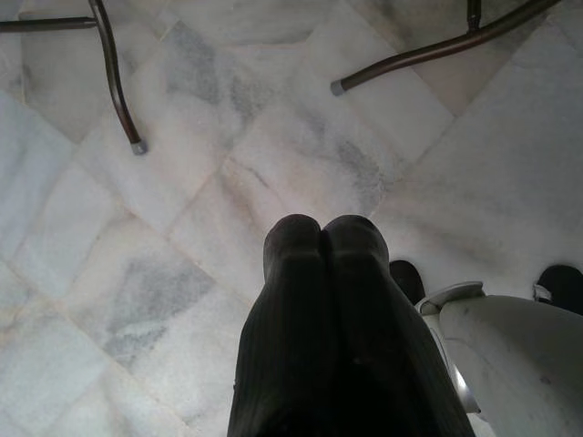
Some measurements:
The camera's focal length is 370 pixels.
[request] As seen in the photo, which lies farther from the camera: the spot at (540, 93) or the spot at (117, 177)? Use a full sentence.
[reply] Between the spot at (540, 93) and the spot at (117, 177), the greater distance from the camera belongs to the spot at (117, 177).
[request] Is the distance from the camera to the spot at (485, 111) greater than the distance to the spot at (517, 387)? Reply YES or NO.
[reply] YES
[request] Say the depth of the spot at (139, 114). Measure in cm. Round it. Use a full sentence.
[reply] In this image, the depth of the spot at (139, 114) is roughly 74 centimetres.
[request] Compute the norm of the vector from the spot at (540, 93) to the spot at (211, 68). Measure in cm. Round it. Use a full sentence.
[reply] Measured point to point, the spot at (540, 93) and the spot at (211, 68) are 59 centimetres apart.
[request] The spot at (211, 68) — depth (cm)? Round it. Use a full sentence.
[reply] The camera's distance to the spot at (211, 68) comes out to 73 centimetres.
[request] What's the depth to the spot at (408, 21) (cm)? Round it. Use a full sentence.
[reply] Looking through the camera, the spot at (408, 21) is about 67 centimetres away.
